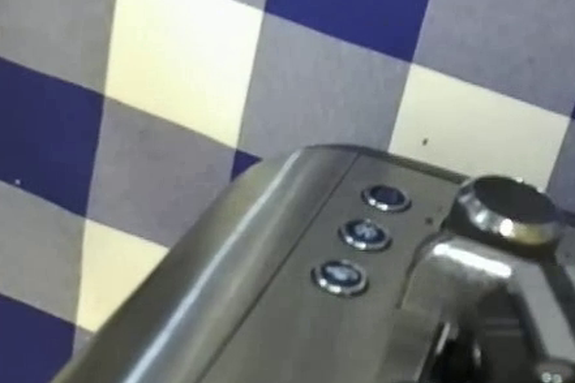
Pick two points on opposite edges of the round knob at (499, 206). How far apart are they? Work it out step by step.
Physical size ~ 2.4 cm
Opposite edges: (459, 191), (560, 229)
Size in pixels = sqrt((560 - 459)**2 + (229 - 191)**2) = 108 px
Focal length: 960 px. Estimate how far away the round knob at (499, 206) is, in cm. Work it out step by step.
Depth = focal length * physical size / size in pixels = 960 * 2.4 / 108 = 21.3 cm
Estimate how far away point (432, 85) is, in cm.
25.9
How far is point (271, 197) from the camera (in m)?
0.232
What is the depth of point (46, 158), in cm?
30.2
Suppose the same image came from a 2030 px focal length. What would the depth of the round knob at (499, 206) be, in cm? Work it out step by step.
Depth = focal length * physical size / size in pixels = 2030 * 2.4 / 108 = 45.1 cm
